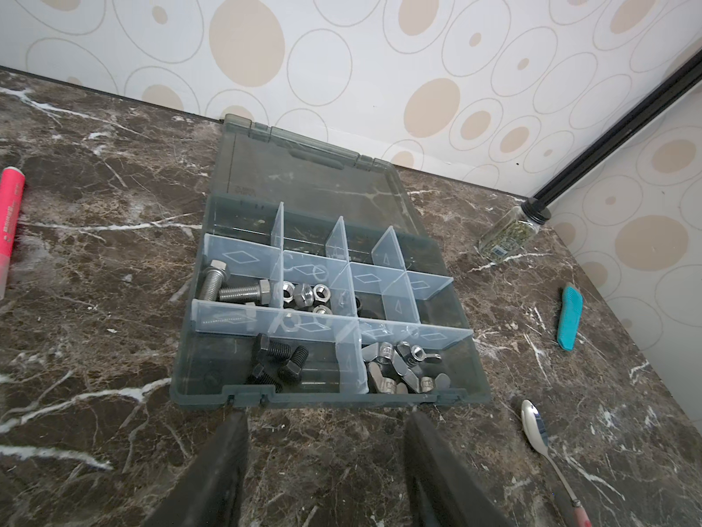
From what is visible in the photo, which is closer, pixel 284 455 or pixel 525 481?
pixel 284 455

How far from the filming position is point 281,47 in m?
0.427

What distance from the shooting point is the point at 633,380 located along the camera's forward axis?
52.6 cm

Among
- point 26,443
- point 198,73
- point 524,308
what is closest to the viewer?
point 26,443

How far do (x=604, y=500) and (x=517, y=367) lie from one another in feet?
0.490

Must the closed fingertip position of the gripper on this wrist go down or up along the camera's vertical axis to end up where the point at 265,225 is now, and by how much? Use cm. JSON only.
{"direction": "up", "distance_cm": 9.3}

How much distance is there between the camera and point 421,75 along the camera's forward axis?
0.511 meters

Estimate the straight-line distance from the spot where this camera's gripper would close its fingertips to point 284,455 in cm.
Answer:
18.8

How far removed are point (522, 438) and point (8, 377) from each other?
49.1cm

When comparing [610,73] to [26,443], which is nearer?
[26,443]

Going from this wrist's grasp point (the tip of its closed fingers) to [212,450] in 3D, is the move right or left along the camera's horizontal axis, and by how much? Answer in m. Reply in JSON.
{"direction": "left", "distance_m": 0.026}

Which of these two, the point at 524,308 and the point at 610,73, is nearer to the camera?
the point at 524,308

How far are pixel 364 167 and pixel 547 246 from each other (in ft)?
1.409

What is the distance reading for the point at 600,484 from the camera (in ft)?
1.238

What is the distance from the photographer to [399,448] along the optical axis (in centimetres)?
29.3

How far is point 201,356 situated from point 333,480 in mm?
153

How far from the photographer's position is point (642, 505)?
1.273ft

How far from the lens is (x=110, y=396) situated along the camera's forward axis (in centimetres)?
21.3

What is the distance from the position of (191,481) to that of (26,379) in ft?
0.804

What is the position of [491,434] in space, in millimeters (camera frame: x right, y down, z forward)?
(155, 180, 348)

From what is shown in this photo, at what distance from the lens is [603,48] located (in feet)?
1.805

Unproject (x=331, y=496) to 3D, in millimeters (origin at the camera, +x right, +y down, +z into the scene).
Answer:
(-18, 182, 246)

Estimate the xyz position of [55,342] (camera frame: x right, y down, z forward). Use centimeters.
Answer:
(-23.6, 5.9, 21.4)

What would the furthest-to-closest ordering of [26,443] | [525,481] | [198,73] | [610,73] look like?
[610,73] → [198,73] → [525,481] → [26,443]

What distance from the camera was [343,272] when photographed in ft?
1.056

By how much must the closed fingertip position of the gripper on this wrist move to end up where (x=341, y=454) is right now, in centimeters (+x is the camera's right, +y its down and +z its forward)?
(-0.1, 11.0, 17.2)

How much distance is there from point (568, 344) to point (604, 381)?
7.4cm
